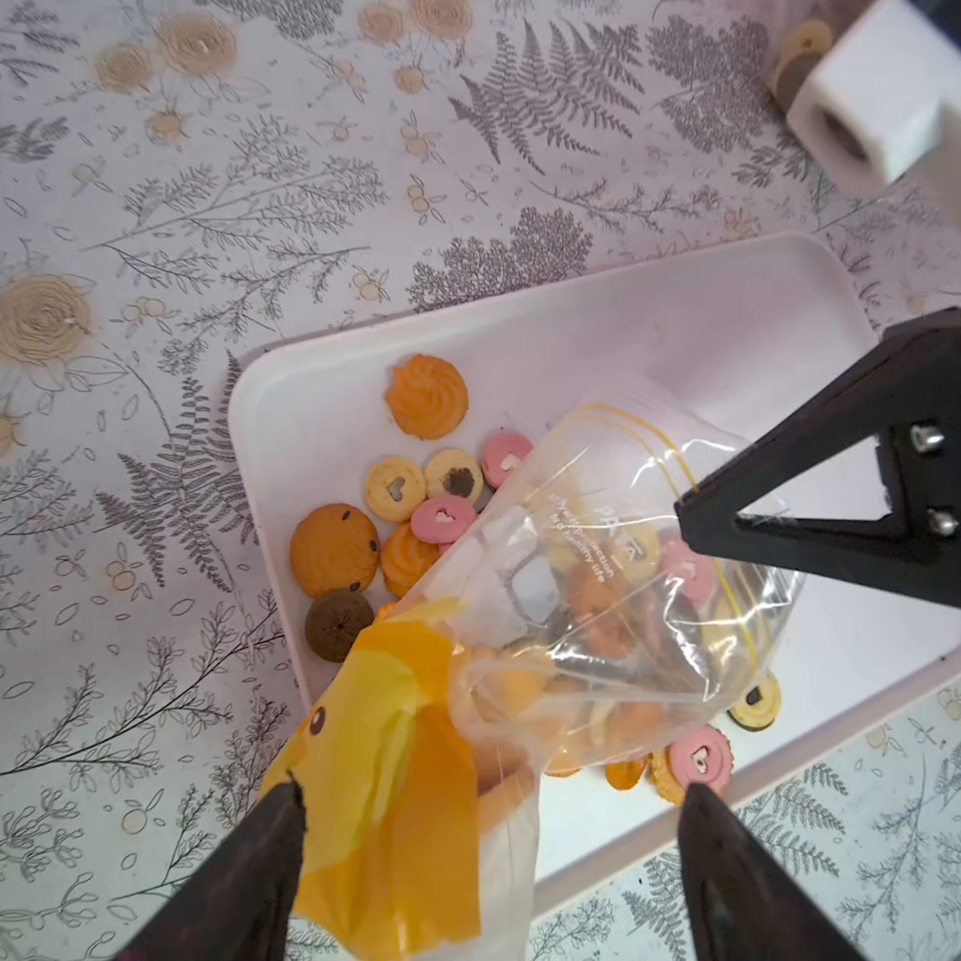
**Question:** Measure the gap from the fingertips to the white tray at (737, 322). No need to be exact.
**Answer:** 32 cm

